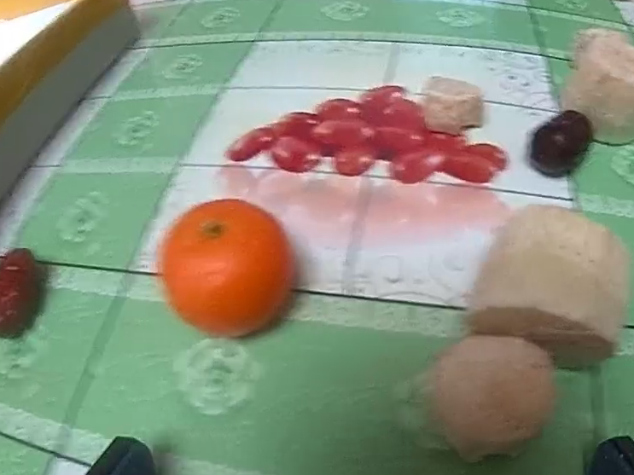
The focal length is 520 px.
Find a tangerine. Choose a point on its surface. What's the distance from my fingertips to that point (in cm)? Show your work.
Where the fingertips would meet: at (369, 426), depth ≈ 13.1 cm
Tangerine: at (229, 269), depth ≈ 11.7 cm
Ahead = object depth − fingertip depth = 11.7 − 13.1 = -1.4 cm
Right of the fingertips ≈ -3.2 cm
Down from the fingertips ≈ -3.9 cm
Straight-line distance = √(ahead² + right² + down²) = √((-1.4)² + (-3.2)² + (-3.9)²) = 5.2 cm
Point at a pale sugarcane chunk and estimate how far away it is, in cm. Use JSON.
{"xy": [550, 285], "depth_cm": 10.5}
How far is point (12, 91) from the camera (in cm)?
15.1
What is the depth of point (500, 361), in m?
0.110
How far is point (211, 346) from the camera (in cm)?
13.3
